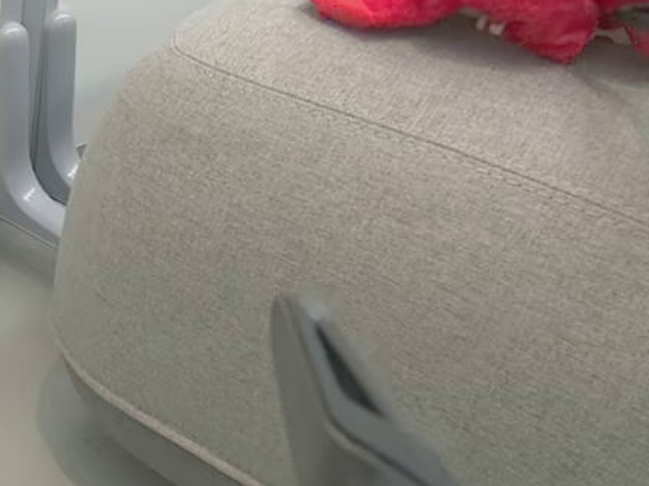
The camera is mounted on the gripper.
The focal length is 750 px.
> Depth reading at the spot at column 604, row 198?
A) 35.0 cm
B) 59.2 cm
A
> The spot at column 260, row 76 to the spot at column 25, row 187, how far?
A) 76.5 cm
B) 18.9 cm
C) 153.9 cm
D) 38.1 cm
D
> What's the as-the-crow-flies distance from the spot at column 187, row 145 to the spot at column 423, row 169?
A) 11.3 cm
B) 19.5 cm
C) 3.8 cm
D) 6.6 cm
A
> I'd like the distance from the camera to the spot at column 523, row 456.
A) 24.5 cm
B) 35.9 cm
B
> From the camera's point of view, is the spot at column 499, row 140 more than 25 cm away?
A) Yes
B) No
A
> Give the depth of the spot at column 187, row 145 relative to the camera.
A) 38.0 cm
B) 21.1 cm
A
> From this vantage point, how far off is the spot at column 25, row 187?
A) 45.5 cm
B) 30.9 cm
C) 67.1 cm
C
